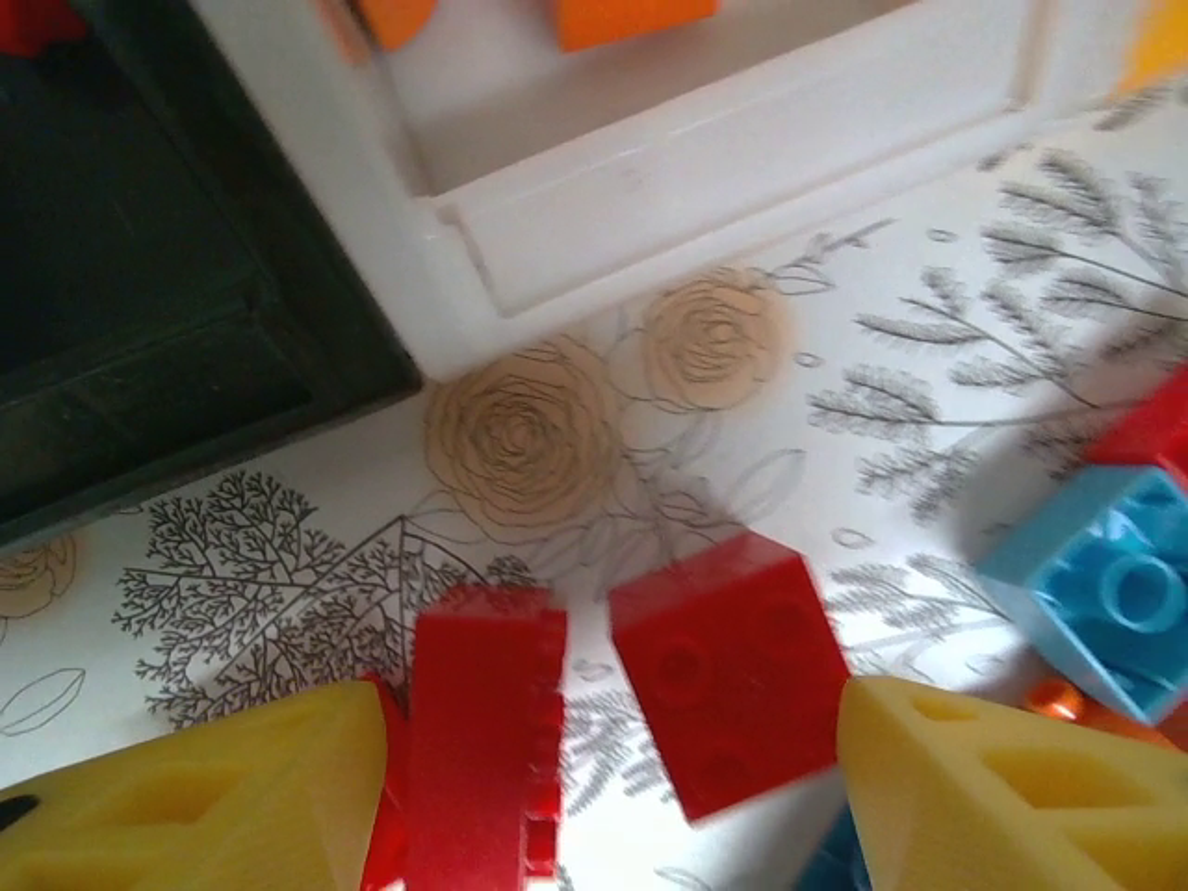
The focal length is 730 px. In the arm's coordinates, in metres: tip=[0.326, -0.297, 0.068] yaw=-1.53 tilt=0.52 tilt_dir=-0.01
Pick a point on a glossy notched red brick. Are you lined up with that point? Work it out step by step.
Glossy notched red brick: at (724, 639)
Spot straight below the gripper: (605, 635)
Error right in the picture ≈ 0.018 m
Error up in the picture ≈ 0.004 m
Picture right, in the arm's axes = (cos(yaw), sin(yaw)) = (cos(-1.53), sin(-1.53)) = (0.041, -0.999)
Picture up, in the arm's axes = (-sin(yaw), cos(yaw)) = (0.999, 0.041)
Move = error right · picture right + error up · picture up = 0.018 · (0.041, -0.999) + 0.004 · (0.999, 0.041) = (0.005, -0.018) m
Target = tip + move = (0.326, -0.297) + (0.005, -0.018) = (0.331, -0.315) m
Length of the move = √(0.005² + (-0.018)²) = 0.019 m
Lined up (within 0.02 m)? 0.019 < 0.02, so yes
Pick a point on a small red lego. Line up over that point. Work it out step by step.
Small red lego: at (1148, 437)
Spot straight below the gripper: (605, 635)
Error right in the picture ≈ 0.099 m
Error up in the picture ≈ 0.037 m
Picture right, in the arm's axes = (cos(yaw), sin(yaw)) = (cos(-1.53), sin(-1.53)) = (0.041, -0.999)
Picture up, in the arm's axes = (-sin(yaw), cos(yaw)) = (0.999, 0.041)
Move = error right · picture right + error up · picture up = 0.099 · (0.041, -0.999) + 0.037 · (0.999, 0.041) = (0.041, -0.097) m
Target = tip + move = (0.326, -0.297) + (0.041, -0.097) = (0.367, -0.394) m
Length of the move = √(0.041² + (-0.097)²) = 0.105 m
Already lined up (within 0.02 m)? 0.105 ≥ 0.02, so no
